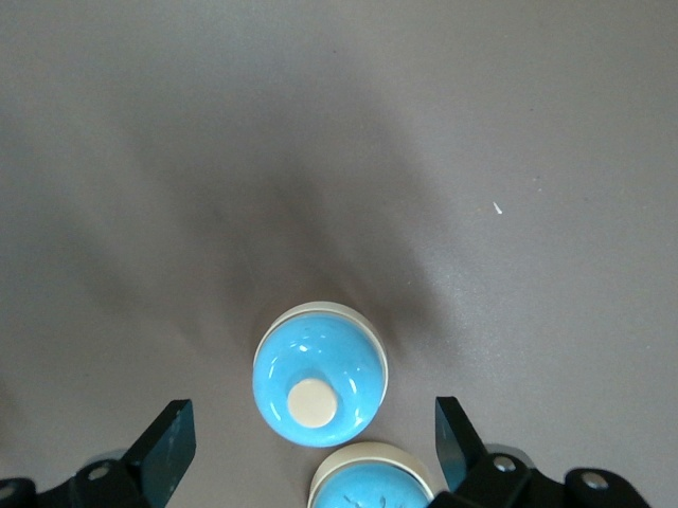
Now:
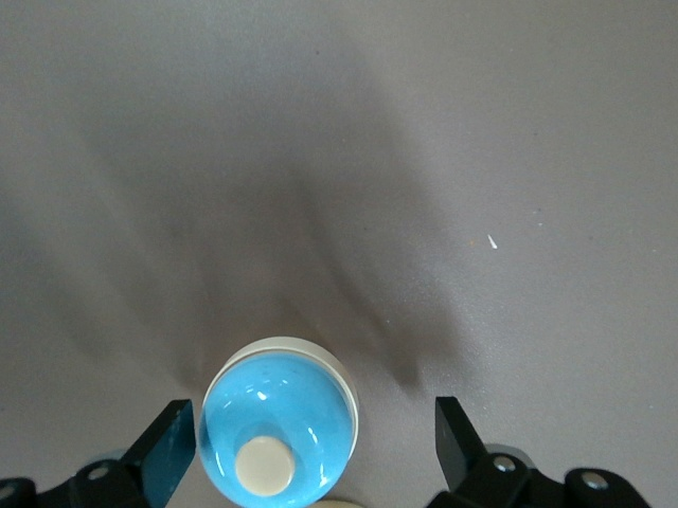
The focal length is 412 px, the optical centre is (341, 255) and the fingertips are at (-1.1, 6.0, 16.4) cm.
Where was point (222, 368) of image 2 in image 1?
[269, 329]
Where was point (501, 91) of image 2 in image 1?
[499, 73]
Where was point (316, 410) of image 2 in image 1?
[352, 359]
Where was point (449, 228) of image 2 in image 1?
[459, 198]
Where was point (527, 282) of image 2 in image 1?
[530, 241]
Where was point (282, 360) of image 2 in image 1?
[320, 319]
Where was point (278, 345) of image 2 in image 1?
[315, 307]
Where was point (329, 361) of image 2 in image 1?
[360, 319]
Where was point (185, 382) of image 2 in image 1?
[235, 344]
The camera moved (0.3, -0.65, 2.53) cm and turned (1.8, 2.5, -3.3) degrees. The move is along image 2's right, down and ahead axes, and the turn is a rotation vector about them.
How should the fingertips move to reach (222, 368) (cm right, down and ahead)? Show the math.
In image 1: (269, 329)
Lens distortion: small
With the camera's turn undone = (269, 329) rotated by (-1.8, -2.5, 3.3) degrees = (245, 338)
Parallax in y = 338 - 368 = -30 px
Pixels from centre = 338 - 255 = 83 px
Depth = (focal length · move down - pixels from centre · move ahead) / parallax = (412 · (-0.65) - 83 · 2.53) / (-30) = (-267.8 - 209.99) / (-30) = -477.79 / (-30) = 15.9 cm
Right of the camera = (x - centre x) · depth / focal length = (222 - 341) · 15.9 / 412 = -4.6 cm
Down from the camera = (y - centre y) · depth / focal length = (368 - 255) · 15.9 / 412 = 4.4 cm
Offset = (right, down, depth) - fingertips = (-4.6, 4.4, 15.9) - (-1.1, 6.0, 16.4) = (-3.5, -1.6, -0.5) cm
Between the fingers? maybe
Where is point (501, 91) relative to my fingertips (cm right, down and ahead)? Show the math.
In image 1: (499, 73)
Lens distortion: small
With the camera's turn undone = (499, 73) rotated by (-1.8, -2.5, 3.3) degrees = (486, 100)
Parallax in x = 486 - 501 = -15 px
Pixels from centre = 486 - 341 = 145 px
Depth = (focal length · move right - pixels from centre · move ahead) / parallax = (412 · 0.3 - 145 · 2.53) / (-15) = (123.6 - 366.85) / (-15) = -243.25 / (-15) = 16.2 cm
Right of the camera = (x - centre x) · depth / focal length = (501 - 341) · 16.2 / 412 = 6.3 cm
Down from the camera = (y - centre y) · depth / focal length = (91 - 255) · 16.2 / 412 = -6.4 cm
Offset = (right, down, depth) - fingertips = (6.3, -6.4, 16.2) - (-1.1, 6.0, 16.4) = (7.4, -12.4, -0.2) cm
Between the fingers? no
